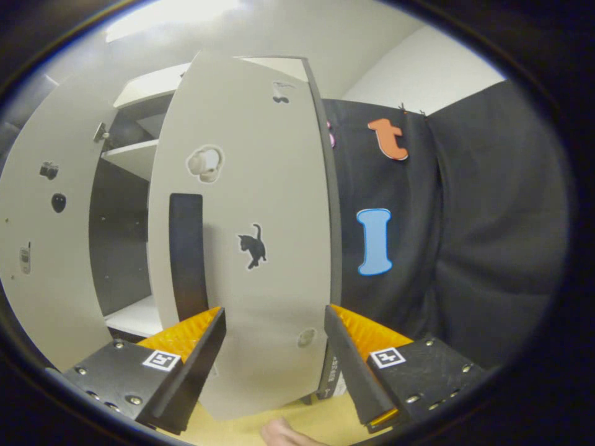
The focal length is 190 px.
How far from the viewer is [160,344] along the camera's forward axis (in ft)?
0.190

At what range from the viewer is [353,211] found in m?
0.710

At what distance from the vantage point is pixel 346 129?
0.721 m

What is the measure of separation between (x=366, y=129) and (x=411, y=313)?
3.344 ft

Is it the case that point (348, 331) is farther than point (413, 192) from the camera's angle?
No

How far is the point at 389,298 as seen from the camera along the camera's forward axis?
2.270 feet

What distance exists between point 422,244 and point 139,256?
1.060m

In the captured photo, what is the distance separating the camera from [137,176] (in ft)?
1.133

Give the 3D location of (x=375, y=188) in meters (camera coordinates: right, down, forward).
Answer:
(0.324, -0.168, 0.711)

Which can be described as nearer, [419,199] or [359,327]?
[359,327]

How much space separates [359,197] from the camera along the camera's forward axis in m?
0.711

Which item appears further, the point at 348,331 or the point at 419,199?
the point at 419,199

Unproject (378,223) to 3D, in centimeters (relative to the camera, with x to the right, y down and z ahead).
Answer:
(32.9, -0.2, 70.6)

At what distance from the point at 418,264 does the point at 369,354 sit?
0.826 m

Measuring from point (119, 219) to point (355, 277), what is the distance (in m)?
0.820

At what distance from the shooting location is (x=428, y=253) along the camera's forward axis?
0.693 m

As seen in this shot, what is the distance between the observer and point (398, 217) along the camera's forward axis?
705 millimetres
